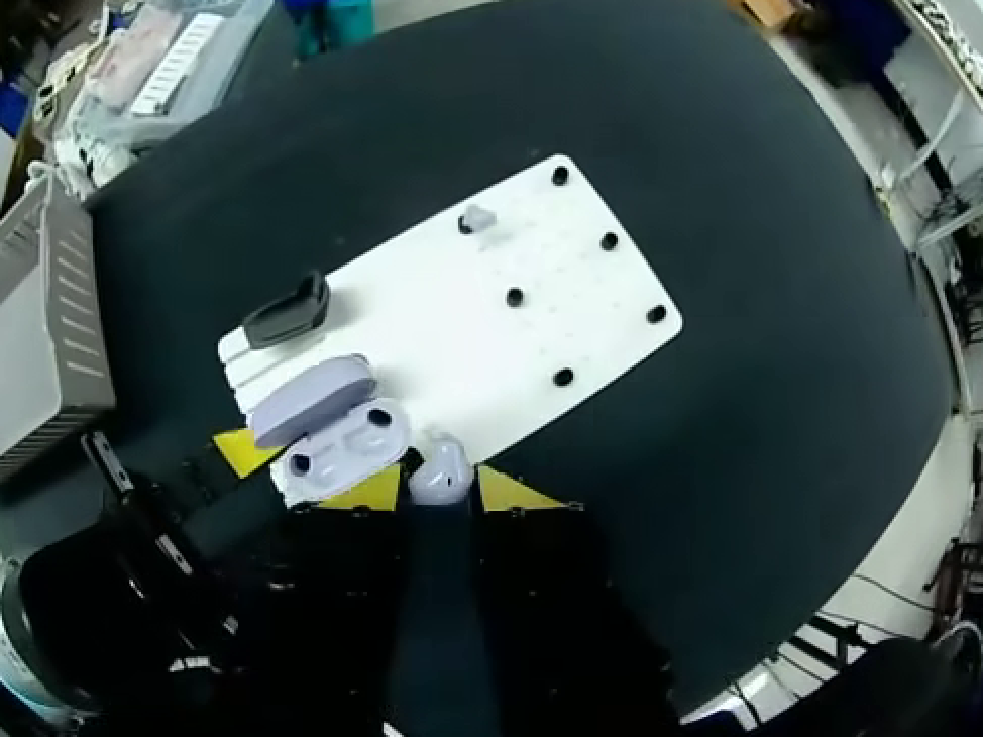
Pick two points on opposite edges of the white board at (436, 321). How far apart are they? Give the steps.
Actual size ≈ 15.9 cm
Endpoints: (388, 241), (511, 445)
Size in the image = √((511 - 388)² + (445 - 241)²) = 238 px
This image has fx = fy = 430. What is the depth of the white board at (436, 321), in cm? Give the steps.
Distance = focal length · actual size / size in the image = 430 · 15.9 / 238 = 28.7 cm
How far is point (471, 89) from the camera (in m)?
0.336
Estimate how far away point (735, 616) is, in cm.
21.1
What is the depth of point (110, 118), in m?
0.579
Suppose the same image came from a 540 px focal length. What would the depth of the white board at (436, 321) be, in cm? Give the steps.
Distance = focal length · actual size / size in the image = 540 · 15.9 / 238 = 36.1 cm
